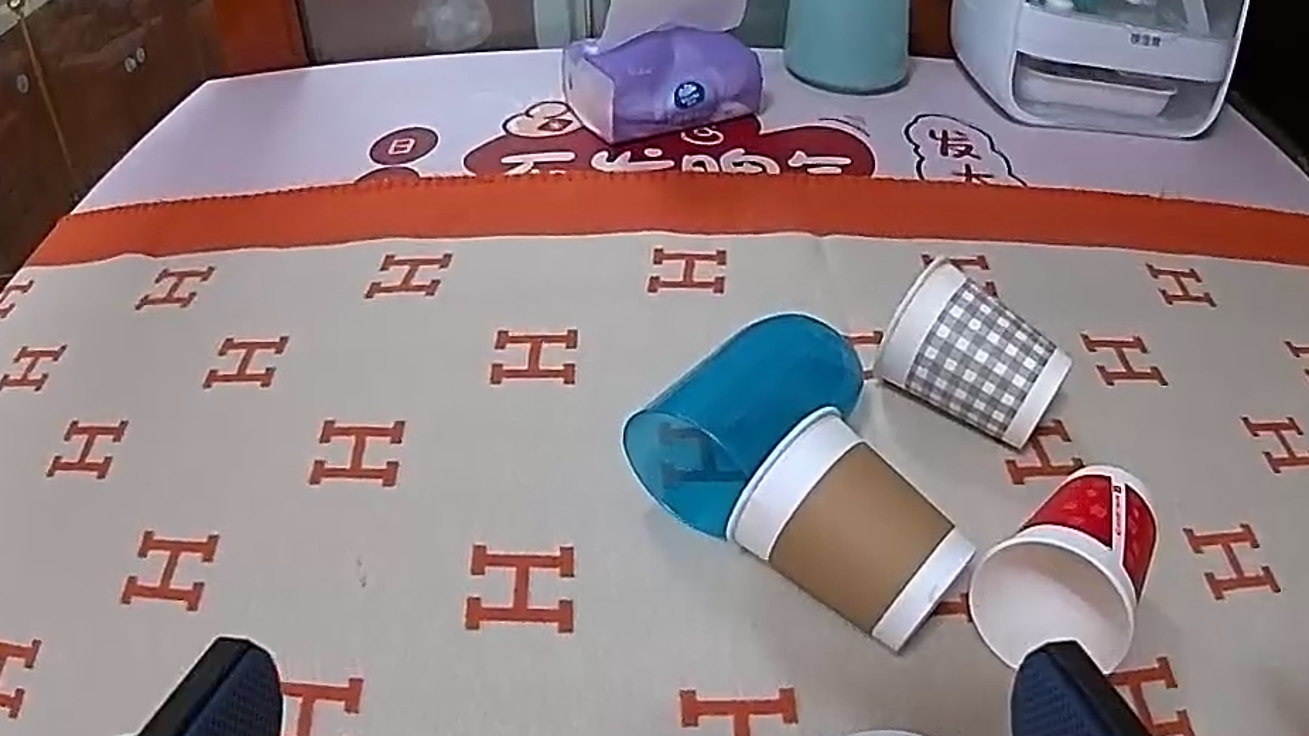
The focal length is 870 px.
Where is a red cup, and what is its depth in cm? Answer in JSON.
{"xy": [1066, 565], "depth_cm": 29.8}
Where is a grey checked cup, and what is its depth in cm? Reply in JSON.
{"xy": [974, 353], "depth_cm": 39.3}
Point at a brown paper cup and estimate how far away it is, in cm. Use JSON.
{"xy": [854, 530], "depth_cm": 31.8}
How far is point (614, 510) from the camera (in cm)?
39.8
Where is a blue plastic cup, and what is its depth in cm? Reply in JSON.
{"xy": [741, 421], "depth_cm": 35.8}
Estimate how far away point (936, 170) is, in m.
0.62
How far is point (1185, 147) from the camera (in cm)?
67.5
